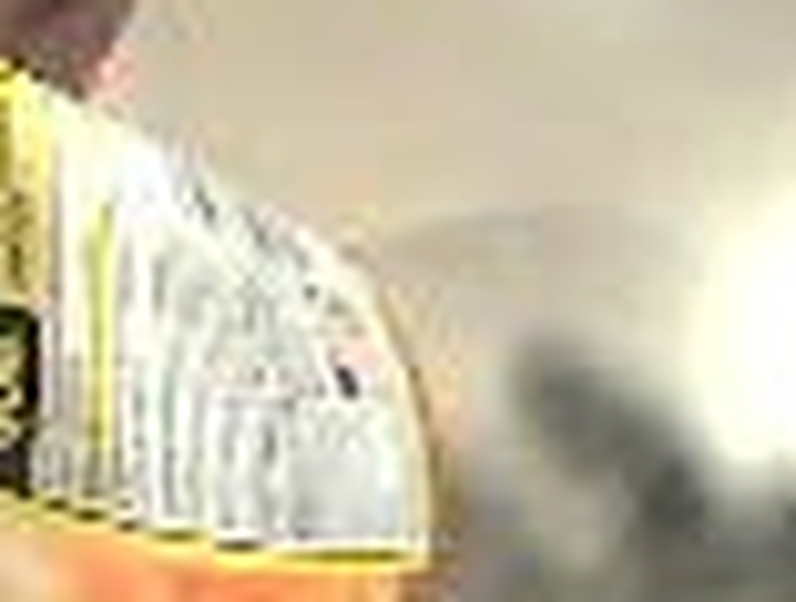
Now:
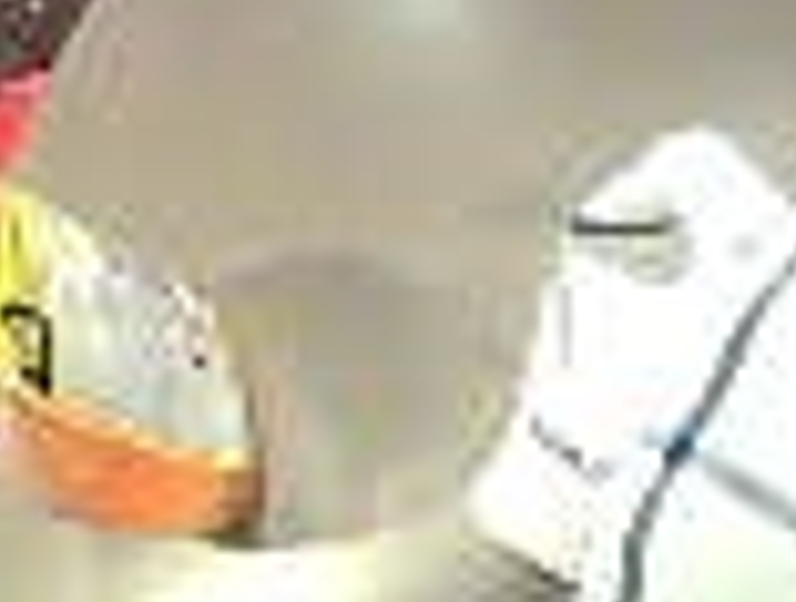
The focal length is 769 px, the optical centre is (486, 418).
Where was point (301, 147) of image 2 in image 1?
[512, 29]
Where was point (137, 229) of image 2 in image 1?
[259, 152]
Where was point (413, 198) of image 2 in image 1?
[716, 109]
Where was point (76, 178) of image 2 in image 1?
[180, 85]
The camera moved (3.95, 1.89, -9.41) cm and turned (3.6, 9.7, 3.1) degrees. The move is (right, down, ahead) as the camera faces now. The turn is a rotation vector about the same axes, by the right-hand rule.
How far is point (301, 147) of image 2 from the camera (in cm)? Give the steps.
In image 1: (512, 29)
Lens distortion: too large to triangulate
Estimated depth ≈ 26.3 cm
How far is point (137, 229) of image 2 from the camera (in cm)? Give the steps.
In image 1: (259, 152)
Lens distortion: too large to triangulate
Estimated depth ≈ 28.2 cm
